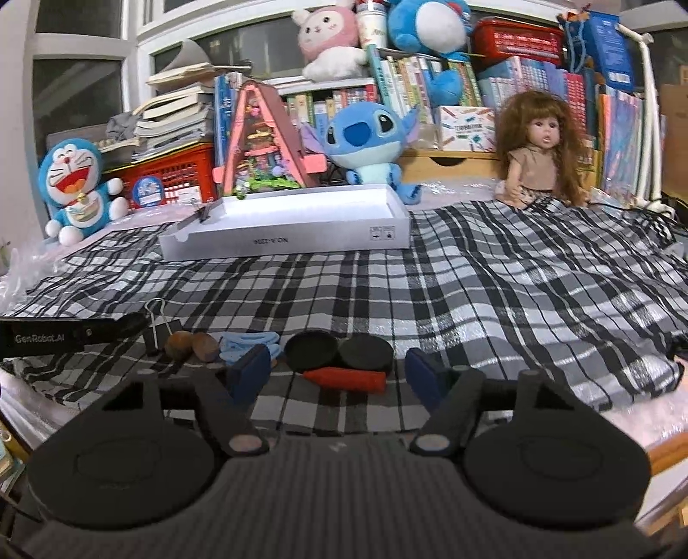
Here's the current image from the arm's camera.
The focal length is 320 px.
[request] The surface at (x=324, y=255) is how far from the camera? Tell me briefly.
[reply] Estimated at 33.3 cm.
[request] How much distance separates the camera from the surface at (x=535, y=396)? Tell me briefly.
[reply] Around 6.8 cm.
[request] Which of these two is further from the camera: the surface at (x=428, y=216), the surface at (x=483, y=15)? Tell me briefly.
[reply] The surface at (x=483, y=15) is the more distant one.
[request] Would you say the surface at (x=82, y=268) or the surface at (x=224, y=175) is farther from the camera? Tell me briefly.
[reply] I'd go with the surface at (x=224, y=175).
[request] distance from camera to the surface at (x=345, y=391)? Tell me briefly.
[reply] Looks like 16.7 cm.
